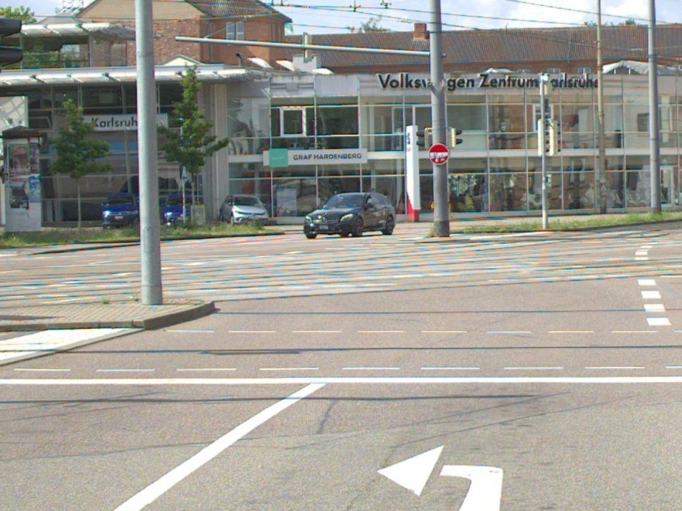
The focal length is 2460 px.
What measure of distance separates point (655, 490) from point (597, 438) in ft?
8.61

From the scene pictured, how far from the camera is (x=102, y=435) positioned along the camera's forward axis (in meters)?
15.2

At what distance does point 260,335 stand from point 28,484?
13.2m

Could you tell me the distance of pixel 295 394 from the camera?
1826cm

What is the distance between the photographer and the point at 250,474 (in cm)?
1307

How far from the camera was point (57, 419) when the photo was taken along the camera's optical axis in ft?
53.1

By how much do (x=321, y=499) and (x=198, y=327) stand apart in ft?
50.3

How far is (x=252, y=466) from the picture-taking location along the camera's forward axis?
13437 millimetres

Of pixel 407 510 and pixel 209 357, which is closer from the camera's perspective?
pixel 407 510

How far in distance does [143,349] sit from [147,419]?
7.39 m

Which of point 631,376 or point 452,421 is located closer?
point 452,421

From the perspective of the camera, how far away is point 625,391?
18.7 meters

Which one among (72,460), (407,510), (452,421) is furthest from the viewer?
(452,421)

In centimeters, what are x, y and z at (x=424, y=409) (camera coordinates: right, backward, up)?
(59, -1717, -107)

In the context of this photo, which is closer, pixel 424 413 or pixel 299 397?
pixel 424 413

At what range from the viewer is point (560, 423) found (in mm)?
15863

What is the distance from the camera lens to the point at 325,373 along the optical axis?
20509 mm

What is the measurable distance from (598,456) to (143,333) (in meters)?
12.3

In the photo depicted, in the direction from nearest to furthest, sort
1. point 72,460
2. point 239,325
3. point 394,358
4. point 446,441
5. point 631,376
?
point 72,460 → point 446,441 → point 631,376 → point 394,358 → point 239,325

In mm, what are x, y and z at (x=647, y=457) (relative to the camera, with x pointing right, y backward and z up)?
(1761, -14059, -1153)

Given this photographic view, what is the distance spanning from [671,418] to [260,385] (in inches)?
151

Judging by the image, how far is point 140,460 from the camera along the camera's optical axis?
13.9 m

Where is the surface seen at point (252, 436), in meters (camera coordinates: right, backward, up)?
(-0.55, -15.21, -1.11)
